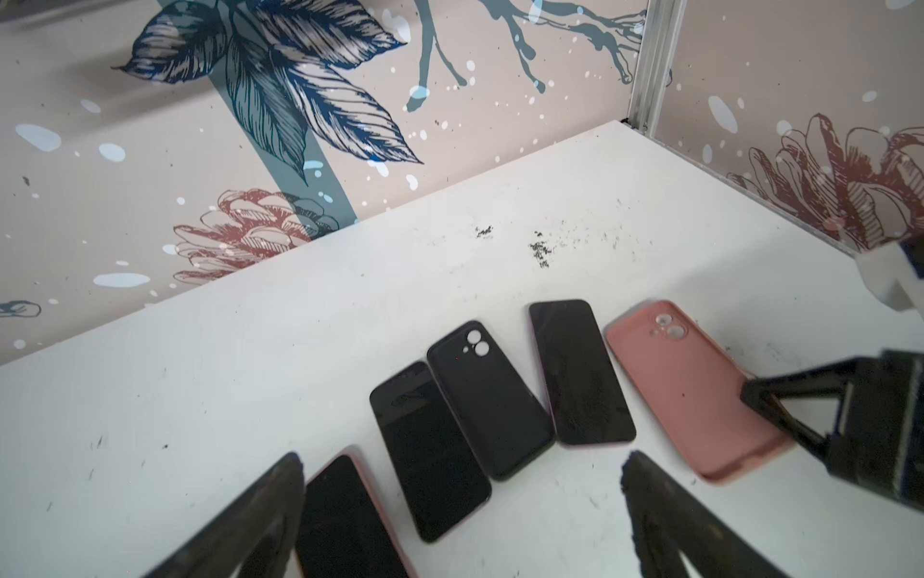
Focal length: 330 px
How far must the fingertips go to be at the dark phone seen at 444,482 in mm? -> 228 millimeters
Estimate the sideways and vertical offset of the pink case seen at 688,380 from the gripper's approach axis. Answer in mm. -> right: 204 millimeters and down: 113 millimeters
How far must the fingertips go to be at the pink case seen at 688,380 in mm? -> 280 millimeters
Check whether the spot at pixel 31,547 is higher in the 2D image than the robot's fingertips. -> no
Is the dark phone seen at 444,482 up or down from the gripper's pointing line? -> down
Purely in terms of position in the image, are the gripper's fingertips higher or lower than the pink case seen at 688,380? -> lower
